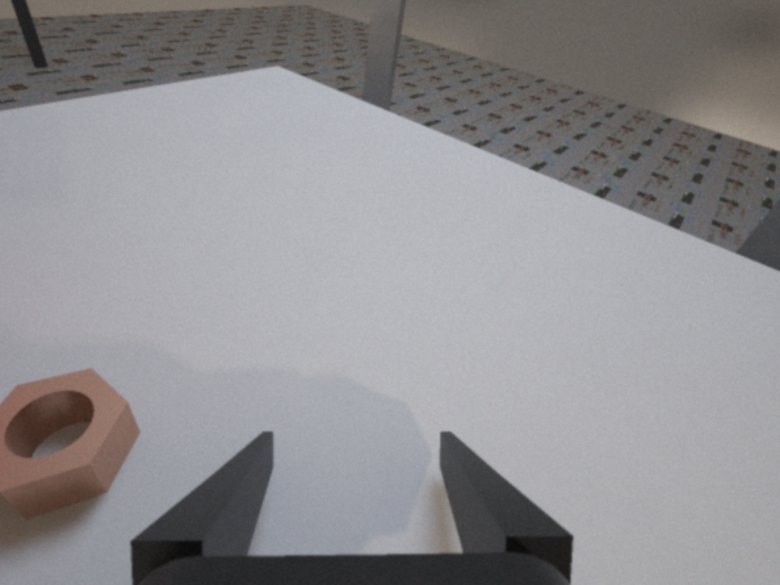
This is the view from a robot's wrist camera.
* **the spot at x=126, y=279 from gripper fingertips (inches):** 5.9
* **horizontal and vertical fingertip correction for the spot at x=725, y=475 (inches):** right by 6.0, down by 0.8
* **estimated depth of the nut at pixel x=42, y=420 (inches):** 6.0
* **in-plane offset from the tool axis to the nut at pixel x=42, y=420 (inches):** left by 4.3, up by 0.5
